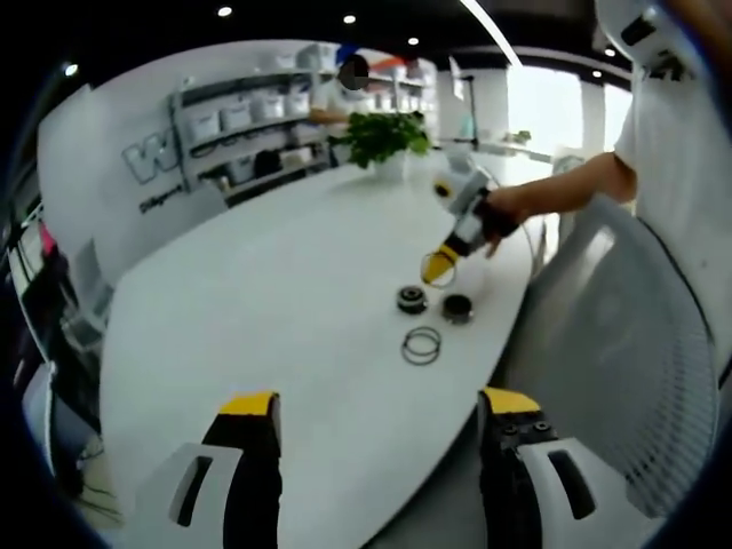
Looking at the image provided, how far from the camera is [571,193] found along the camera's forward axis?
250 mm

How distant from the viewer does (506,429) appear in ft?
0.22

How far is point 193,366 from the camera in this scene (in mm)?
270

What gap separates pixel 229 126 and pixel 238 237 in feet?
5.41

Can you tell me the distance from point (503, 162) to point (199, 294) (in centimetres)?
163.8

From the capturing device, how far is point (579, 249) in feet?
0.80

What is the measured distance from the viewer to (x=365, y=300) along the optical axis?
35.5 centimetres

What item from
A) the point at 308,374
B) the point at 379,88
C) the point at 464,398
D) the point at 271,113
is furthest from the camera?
the point at 379,88

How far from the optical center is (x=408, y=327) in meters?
0.30

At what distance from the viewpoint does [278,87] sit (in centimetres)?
194.9

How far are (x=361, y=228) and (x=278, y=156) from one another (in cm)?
203.5

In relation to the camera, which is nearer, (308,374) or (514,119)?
(308,374)

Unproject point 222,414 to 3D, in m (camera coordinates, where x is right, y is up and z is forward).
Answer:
(-0.063, -0.055, 0.076)

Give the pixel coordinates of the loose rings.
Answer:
(422, 344)

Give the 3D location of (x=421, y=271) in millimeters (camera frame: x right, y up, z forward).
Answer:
(80, 16, 398)

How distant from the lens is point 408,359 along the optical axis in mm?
264

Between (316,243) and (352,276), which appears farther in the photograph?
(316,243)

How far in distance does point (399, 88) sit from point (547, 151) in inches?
117.00
